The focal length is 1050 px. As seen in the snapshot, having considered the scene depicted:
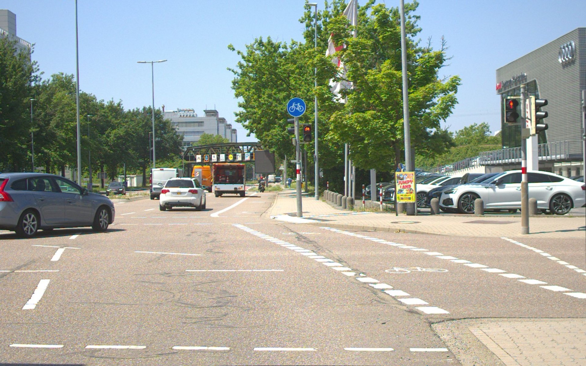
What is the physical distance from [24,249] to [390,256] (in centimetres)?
699

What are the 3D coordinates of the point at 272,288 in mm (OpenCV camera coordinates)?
(-223, 1329, 12808)

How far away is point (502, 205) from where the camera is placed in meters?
32.4

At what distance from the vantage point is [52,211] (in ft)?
77.5

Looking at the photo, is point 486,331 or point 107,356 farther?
point 486,331

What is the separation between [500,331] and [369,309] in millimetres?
1928

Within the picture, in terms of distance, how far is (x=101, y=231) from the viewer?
25.3 m

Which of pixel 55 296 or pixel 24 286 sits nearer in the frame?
pixel 55 296

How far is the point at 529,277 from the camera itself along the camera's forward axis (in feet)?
45.9

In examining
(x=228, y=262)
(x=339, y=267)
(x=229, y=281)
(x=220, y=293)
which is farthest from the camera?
(x=228, y=262)

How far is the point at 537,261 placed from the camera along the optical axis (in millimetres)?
16215

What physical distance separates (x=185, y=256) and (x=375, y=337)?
872 cm

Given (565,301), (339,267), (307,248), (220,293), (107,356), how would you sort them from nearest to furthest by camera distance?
(107,356) → (565,301) → (220,293) → (339,267) → (307,248)

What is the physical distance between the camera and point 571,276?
14.1 metres

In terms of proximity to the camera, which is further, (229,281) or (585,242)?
(585,242)

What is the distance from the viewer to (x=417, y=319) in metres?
10.3

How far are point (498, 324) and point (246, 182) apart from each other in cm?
6295

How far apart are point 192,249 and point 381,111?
1457cm

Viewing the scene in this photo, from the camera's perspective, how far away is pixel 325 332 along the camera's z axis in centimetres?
945

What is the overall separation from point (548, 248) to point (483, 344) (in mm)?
10466

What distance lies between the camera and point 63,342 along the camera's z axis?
29.7 feet

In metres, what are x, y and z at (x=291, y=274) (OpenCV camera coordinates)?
(0.01, 1.31, 14.39)

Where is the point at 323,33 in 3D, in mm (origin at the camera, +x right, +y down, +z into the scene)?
(2025, -9142, 65912)
